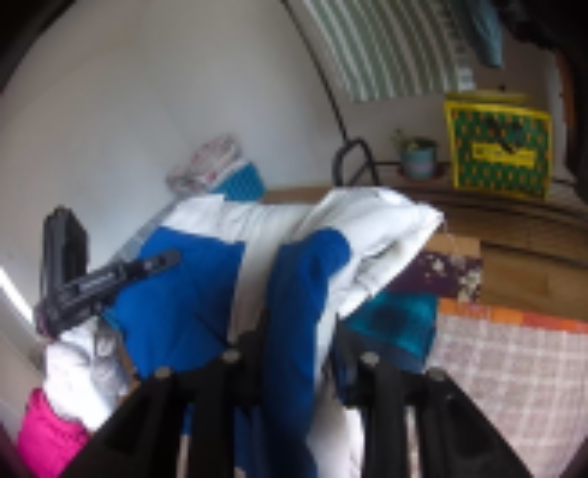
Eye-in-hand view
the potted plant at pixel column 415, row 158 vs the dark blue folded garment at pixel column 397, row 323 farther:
The potted plant
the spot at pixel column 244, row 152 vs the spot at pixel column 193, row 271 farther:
The spot at pixel column 244, row 152
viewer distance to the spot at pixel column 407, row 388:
6.3cm
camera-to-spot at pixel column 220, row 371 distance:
6.6cm
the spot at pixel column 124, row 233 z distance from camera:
178.4cm
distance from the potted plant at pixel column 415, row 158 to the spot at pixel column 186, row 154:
221.2cm
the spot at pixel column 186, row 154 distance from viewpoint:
200.8cm
